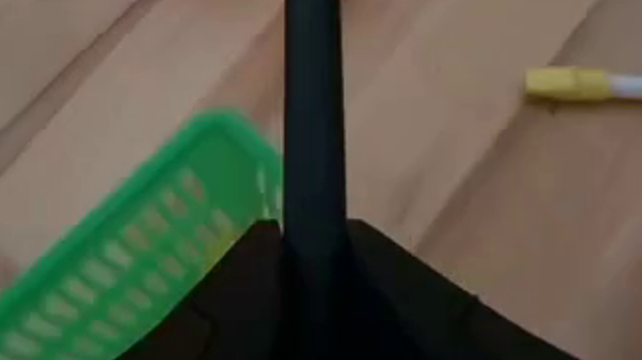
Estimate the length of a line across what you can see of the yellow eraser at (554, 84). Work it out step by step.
Physical size ≈ 2.8 cm
Edge pixels: (525, 84), (609, 84)
Size in pixels = 609 - 525 = 84 px
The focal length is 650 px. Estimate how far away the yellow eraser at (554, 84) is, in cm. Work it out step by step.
Depth = focal length × physical size / size in pixels = 650 × 2.8 / 84 = 21.7 cm
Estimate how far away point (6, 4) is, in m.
0.27
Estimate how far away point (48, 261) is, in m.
0.17
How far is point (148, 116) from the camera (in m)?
0.24
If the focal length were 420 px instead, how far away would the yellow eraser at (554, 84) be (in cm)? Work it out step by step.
Depth = focal length × physical size / size in pixels = 420 × 2.8 / 84 = 14.0 cm
